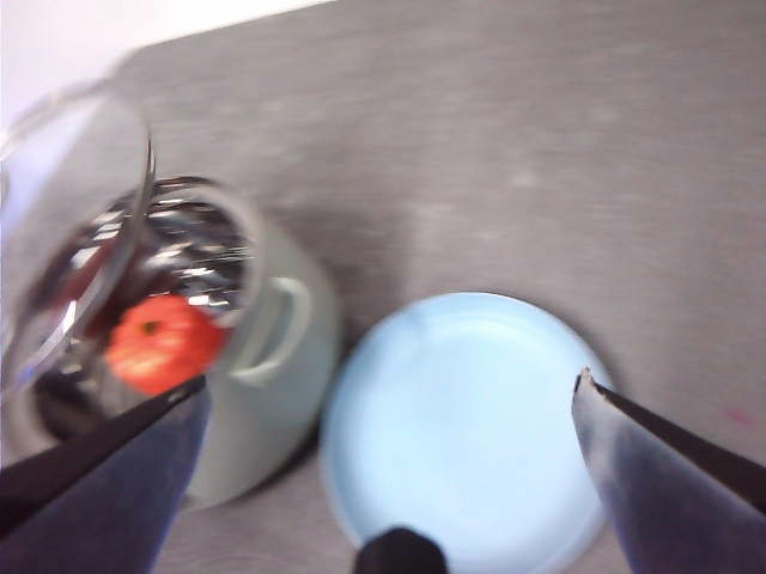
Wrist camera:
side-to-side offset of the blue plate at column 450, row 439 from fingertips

Close to 42 mm right.

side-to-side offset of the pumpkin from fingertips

Close to 165 mm left.

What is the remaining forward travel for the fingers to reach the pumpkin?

238 mm or so.

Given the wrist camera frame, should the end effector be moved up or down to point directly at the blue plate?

Camera frame says down.

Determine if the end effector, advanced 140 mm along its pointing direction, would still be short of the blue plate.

yep

